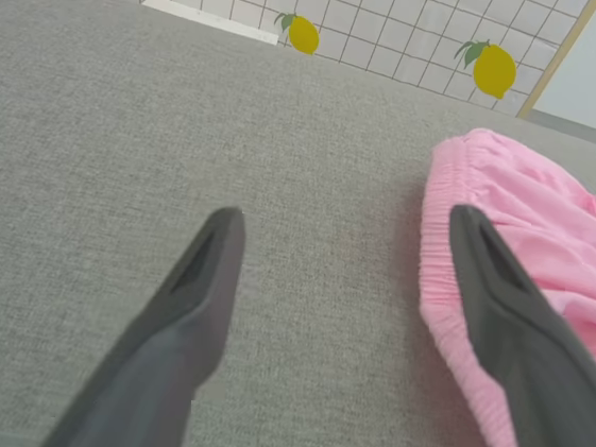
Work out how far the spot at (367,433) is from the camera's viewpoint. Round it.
about 7 inches
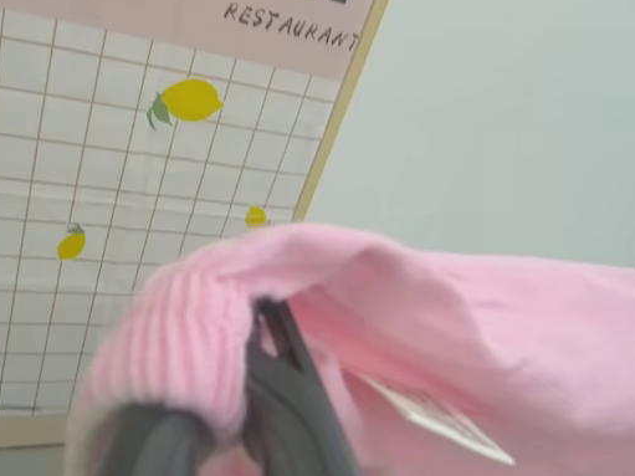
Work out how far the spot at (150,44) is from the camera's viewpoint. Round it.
about 24 inches
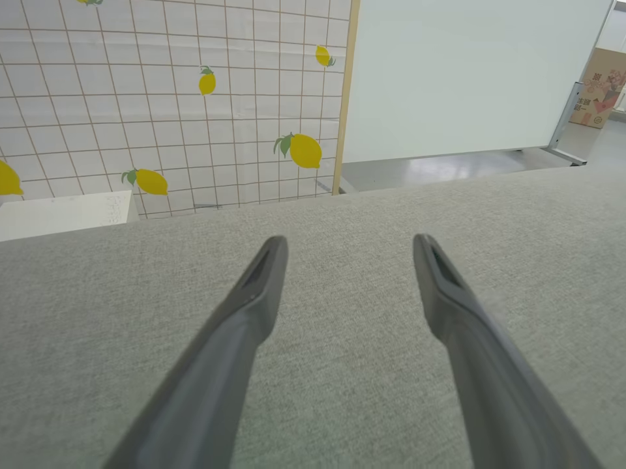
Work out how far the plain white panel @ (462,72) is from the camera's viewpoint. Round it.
about 37 inches
